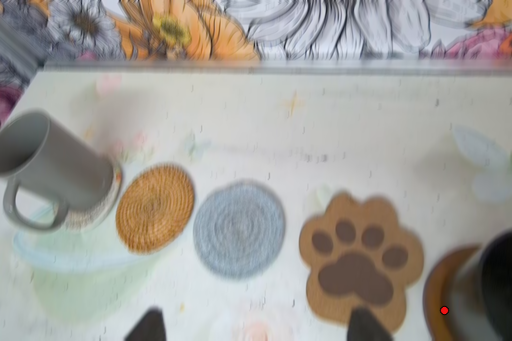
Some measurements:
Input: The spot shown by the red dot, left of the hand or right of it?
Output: right
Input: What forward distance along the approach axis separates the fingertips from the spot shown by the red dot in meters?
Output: 0.115 m
